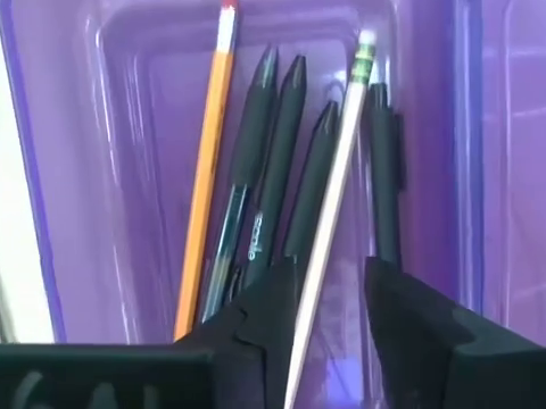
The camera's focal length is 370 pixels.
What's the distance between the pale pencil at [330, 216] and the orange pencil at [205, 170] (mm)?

Close to 53 mm.

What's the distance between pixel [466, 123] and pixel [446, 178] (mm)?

Close to 23 mm.

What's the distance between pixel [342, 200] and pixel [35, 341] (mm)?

Close to 156 mm.

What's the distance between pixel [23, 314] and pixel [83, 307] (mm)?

Close to 29 mm.

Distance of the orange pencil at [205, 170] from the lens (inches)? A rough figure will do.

It's 6 in away.

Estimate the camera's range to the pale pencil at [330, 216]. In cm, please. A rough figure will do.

The depth is 14 cm.

